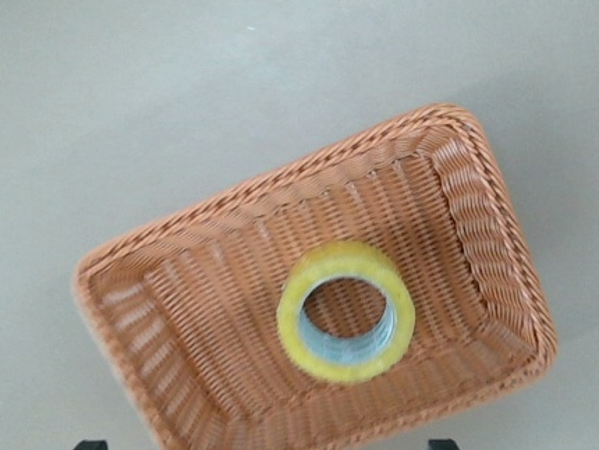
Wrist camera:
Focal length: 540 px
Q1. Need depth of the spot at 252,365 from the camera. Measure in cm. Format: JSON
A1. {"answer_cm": 50.6}

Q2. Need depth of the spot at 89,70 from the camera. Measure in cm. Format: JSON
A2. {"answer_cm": 46.0}

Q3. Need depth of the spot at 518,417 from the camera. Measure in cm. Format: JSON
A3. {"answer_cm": 51.1}

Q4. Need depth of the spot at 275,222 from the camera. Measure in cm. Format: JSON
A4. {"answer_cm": 47.5}

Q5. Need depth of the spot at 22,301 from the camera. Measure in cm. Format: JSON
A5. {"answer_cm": 50.5}

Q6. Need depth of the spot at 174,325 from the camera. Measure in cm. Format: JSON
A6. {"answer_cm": 49.9}

